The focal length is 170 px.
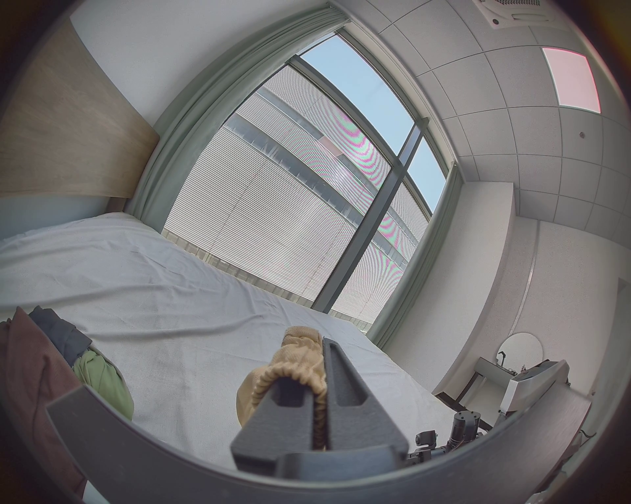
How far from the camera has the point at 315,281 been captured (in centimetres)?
149.0

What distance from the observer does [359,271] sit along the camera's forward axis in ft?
5.191

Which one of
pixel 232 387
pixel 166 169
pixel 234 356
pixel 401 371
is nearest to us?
pixel 232 387

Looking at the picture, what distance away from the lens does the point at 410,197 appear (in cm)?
179.0

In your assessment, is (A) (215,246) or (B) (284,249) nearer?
(A) (215,246)

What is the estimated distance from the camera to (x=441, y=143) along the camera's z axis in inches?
67.97

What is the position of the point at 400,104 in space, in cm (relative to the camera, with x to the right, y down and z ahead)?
(105.0, -181.3, 152.9)

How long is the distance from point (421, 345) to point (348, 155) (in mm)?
2081

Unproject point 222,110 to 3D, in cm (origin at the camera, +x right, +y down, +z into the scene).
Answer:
(-52.9, -81.0, 71.3)

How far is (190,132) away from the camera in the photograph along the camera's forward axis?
0.671 metres

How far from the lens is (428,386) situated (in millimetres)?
1243

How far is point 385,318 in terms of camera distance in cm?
168.1

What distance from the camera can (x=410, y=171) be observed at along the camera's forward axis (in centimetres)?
170.1

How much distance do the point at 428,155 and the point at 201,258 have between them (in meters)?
2.779

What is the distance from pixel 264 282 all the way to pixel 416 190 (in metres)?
1.878

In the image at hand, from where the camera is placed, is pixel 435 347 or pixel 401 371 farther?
pixel 435 347

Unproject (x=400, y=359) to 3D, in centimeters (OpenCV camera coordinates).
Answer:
(96.6, 121.1, 161.2)

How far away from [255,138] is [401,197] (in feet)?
5.081

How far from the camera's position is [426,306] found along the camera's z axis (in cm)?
172.5

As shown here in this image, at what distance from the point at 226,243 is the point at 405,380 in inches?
57.56

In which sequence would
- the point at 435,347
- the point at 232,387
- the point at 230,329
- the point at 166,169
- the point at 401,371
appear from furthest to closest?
the point at 435,347 → the point at 401,371 → the point at 166,169 → the point at 230,329 → the point at 232,387

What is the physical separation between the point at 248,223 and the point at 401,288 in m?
1.625

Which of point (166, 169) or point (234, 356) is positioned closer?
point (234, 356)
